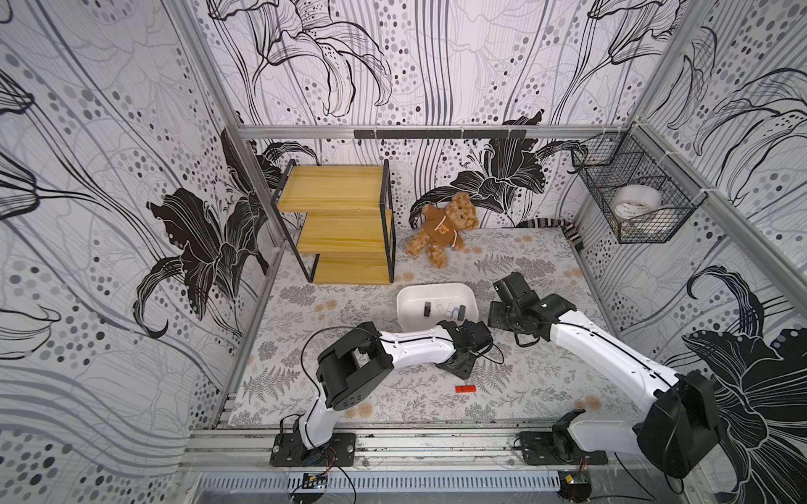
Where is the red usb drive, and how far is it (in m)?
(471, 388), 0.844 m
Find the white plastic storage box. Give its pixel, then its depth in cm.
(420, 304), 102.0 cm
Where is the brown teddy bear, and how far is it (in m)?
(443, 227), 1.120 m
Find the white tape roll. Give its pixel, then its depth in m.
(629, 200), 0.751 m
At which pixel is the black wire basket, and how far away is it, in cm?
(628, 174), 91.7 cm
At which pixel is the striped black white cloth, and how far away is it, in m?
(570, 229), 1.233 m
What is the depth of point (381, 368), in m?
0.473
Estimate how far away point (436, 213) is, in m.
1.142
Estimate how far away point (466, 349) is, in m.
0.643
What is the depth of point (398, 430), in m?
0.791
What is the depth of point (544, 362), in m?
0.893
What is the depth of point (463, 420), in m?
0.813
